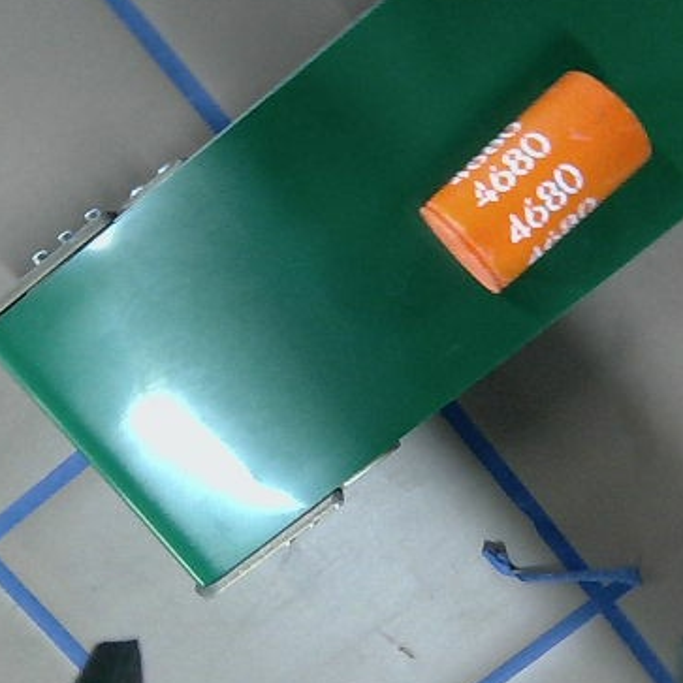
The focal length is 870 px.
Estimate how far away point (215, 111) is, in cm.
42.5
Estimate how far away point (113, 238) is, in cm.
36.2
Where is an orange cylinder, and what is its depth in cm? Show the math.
Position in the image: (569, 153)
Edge pixels: (455, 254), (622, 102)
Apparent size = √((622 − 455)² + (254 − 102)²) = 226 px
Physical size ≈ 8.9 cm
Depth = focal length × physical size ÷ apparent size = 870 × 8.9 ÷ 226 = 34.3 cm
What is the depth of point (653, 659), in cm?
48.5
